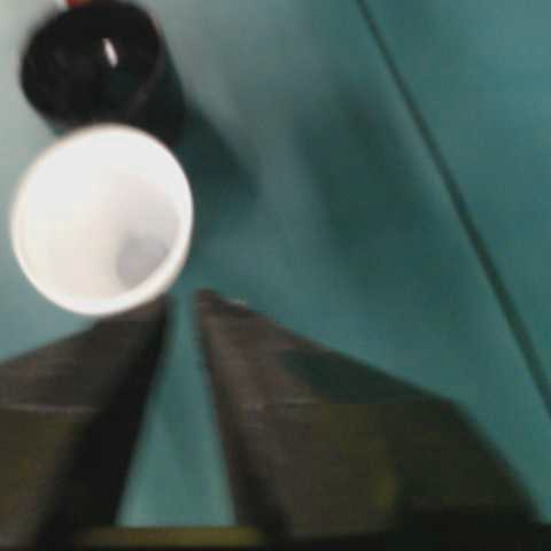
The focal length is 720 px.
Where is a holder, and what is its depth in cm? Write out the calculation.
Pixel: (98, 69)
Edge pixels: (21, 58), (176, 76)
Apparent span = sqrt((176 - 21)^2 + (76 - 58)^2) = 156 px
Actual span: about 7.5 cm
Depth = focal length * actual span / apparent span = 720 * 7.5 / 156 = 34.6 cm
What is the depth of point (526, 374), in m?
0.325
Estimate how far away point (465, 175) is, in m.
0.350
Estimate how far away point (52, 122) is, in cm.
33.8
